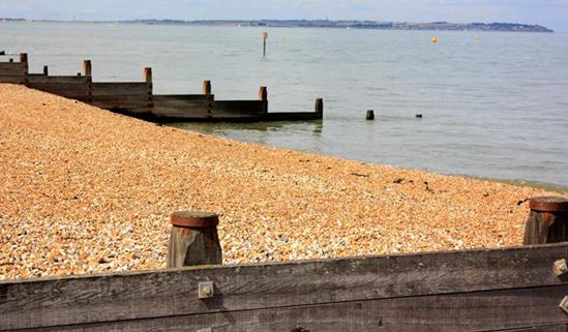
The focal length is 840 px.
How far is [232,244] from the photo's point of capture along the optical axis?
8204 millimetres

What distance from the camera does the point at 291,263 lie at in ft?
15.1

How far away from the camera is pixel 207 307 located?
4.47m

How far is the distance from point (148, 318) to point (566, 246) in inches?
99.6

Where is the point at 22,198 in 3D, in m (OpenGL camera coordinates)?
(-3.15, -0.39, -10.06)

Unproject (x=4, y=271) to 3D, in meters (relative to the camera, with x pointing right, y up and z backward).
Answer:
(-2.15, -0.81, -6.42)

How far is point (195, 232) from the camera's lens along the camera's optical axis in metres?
4.43

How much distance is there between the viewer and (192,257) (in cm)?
447

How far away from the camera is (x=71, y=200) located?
33.5 ft

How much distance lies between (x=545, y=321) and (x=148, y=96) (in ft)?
81.4

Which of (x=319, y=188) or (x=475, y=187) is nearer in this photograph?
(x=319, y=188)

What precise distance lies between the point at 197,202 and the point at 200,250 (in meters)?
6.43

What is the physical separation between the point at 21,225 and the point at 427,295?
4.97m

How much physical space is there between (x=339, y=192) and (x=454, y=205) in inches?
80.5

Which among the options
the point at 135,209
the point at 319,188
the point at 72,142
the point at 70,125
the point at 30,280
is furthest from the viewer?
the point at 70,125

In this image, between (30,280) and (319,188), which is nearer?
(30,280)

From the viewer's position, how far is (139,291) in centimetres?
433

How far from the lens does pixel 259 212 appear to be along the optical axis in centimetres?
1046

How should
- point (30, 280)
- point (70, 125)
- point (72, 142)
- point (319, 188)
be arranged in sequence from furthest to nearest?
point (70, 125), point (72, 142), point (319, 188), point (30, 280)

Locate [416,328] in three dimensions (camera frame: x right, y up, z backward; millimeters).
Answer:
(766, -940, -4867)

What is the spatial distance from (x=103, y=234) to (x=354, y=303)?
4.22 m

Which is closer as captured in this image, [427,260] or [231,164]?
[427,260]

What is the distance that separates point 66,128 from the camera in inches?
736
